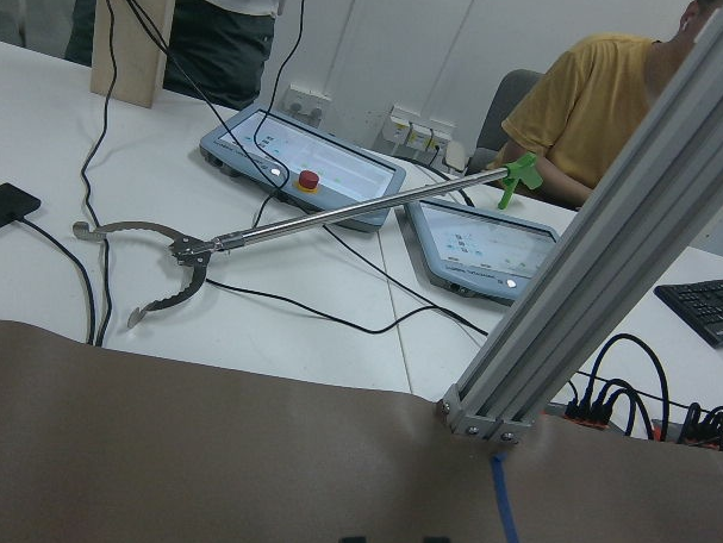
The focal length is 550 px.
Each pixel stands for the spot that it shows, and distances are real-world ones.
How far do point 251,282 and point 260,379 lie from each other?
25.7 cm

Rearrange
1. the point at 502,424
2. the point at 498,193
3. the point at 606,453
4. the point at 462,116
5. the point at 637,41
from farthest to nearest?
1. the point at 462,116
2. the point at 637,41
3. the point at 498,193
4. the point at 606,453
5. the point at 502,424

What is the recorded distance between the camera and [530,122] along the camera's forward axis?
1.334 meters

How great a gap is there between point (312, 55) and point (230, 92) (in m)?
0.999

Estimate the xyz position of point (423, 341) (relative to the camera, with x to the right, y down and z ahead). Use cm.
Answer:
(7.6, 8.6, 68.1)

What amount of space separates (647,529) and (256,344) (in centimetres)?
38.6

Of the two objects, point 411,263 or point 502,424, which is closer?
point 502,424

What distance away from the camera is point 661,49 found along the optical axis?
1229 mm

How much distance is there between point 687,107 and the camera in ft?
0.957

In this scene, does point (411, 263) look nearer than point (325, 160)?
Yes

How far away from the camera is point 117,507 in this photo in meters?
0.306

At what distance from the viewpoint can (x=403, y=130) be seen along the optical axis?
2277 millimetres

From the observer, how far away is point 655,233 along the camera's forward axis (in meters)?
0.331

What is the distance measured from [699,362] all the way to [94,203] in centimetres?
92.5

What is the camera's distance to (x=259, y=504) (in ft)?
1.107

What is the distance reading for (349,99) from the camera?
2225 mm

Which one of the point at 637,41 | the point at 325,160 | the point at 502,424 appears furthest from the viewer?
the point at 637,41

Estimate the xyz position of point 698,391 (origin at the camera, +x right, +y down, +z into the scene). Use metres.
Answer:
(0.502, 0.178, 0.826)

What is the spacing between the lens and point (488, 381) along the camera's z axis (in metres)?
0.405

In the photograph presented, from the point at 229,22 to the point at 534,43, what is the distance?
141.7cm

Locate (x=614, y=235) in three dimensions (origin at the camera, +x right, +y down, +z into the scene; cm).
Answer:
(14.9, -2.1, 32.8)

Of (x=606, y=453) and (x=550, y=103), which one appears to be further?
(x=550, y=103)

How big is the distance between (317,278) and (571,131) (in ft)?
2.944
